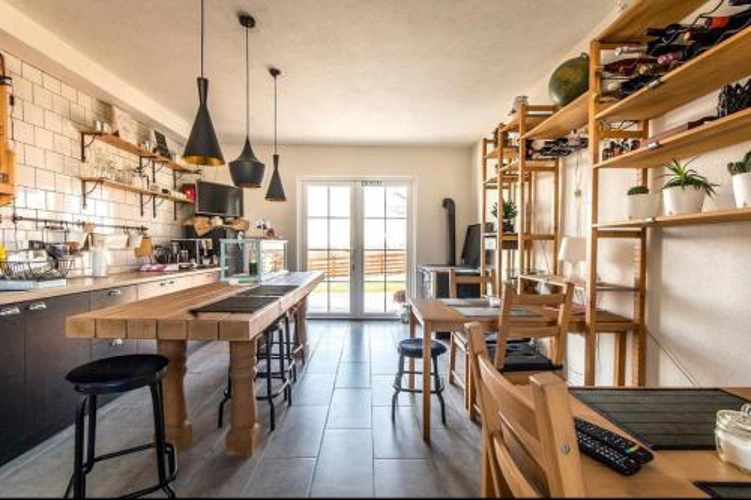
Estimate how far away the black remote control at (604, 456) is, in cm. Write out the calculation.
Edges: (576, 439), (638, 471)
Real span across the view ≈ 15.8 cm
Apparent span = √((638 - 576)² + (471 - 439)²) = 70 px
Focal length ≈ 370 px
Depth = focal length × real span / apparent span = 370 × 15.8 / 70 = 83.5 cm
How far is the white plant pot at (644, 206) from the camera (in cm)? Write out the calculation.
Edges: (626, 206), (659, 206)
Real span across the view ≈ 16.7 cm
Apparent span = 659 - 626 = 33 px
Depth = focal length × real span / apparent span = 370 × 16.7 / 33 = 187.2 cm
